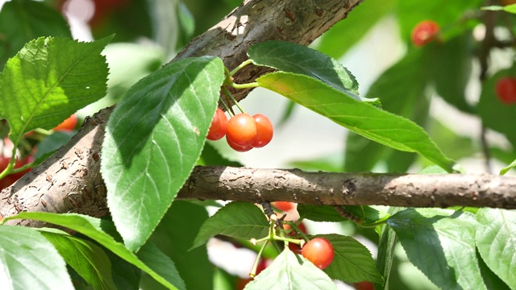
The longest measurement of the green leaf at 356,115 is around 9 centimeters.
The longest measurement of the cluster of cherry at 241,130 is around 3 centimeters.
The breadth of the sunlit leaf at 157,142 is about 4 centimeters.
